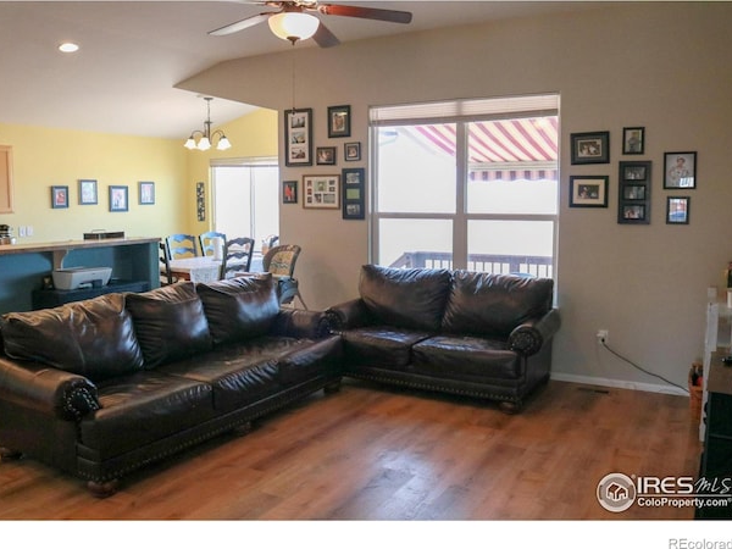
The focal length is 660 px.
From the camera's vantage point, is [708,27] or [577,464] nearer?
[577,464]

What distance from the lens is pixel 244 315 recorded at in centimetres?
457

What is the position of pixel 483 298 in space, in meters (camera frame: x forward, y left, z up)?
(4.91, -0.87, -0.18)

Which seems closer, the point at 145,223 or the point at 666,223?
the point at 666,223

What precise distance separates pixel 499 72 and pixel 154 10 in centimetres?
269

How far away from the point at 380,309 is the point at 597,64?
2.43 meters

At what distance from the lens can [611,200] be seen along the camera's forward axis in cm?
484

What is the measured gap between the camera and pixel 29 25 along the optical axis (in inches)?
210

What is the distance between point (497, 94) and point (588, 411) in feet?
8.16

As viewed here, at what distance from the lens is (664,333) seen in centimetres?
477

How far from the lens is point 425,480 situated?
329 cm

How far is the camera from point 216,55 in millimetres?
6296

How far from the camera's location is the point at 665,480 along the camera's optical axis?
329 centimetres

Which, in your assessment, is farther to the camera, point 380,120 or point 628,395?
point 380,120

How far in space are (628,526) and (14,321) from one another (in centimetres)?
309

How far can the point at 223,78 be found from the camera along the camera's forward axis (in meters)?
6.56

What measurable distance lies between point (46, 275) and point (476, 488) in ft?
11.4

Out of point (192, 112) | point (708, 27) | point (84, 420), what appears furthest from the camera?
point (192, 112)

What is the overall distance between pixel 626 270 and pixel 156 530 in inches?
143

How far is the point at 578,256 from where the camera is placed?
5001mm

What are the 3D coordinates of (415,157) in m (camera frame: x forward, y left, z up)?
(5.75, -0.43, 1.02)

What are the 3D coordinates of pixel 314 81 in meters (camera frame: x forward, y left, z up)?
(6.01, 0.47, 1.76)

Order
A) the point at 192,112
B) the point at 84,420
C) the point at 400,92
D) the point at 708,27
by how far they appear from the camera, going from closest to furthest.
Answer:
the point at 84,420
the point at 708,27
the point at 400,92
the point at 192,112
